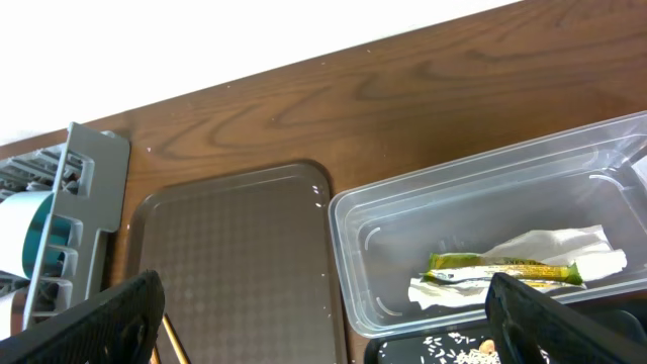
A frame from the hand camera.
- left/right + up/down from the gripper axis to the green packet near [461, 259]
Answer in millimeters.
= right by 144; down by 142
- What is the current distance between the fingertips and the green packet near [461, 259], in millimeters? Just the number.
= 285
